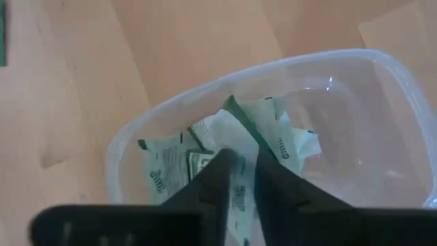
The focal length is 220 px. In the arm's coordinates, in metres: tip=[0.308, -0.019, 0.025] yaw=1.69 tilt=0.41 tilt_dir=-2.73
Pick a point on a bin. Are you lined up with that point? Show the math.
Bin: at (382, 76)
Going straight down, the gripper lands at: (242, 153)
Gap right in the image ≈ 0.086 m
Gap up in the image ≈ 0.048 m
Image right, in the arm's axes = (cos(yaw), sin(yaw)) = (cos(1.69), sin(1.69)) = (-0.119, 0.993)
Image up, in the arm's axes = (-sin(yaw), cos(yaw)) = (-0.993, -0.119)
Move = gap right × image right + gap up × image up = 0.086 × (-0.119, 0.993) + 0.048 × (-0.993, -0.119) = (-0.058, 0.080) m
New position = tip + move = (0.308, -0.019) + (-0.058, 0.080) = (0.250, 0.061) m
Distance to move = √((-0.058)² + 0.080²) = 0.099 m
Lined up (within 0.02 m)? 0.099 ≥ 0.02, so no
